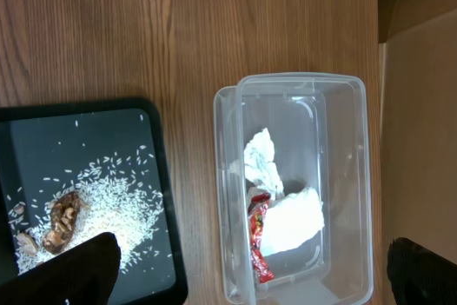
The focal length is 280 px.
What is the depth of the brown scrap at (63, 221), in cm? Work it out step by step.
Real span ≈ 2.8 cm
Edge pixels: (50, 218), (75, 225)
Span in pixels = √((75 - 50)² + (225 - 218)²) = 26 px
Distance from the camera = focal length · real span / span in pixels = 280 · 2.8 / 26 = 30.2 cm
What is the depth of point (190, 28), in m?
0.391
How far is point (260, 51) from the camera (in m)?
0.436
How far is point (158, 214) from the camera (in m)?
0.378
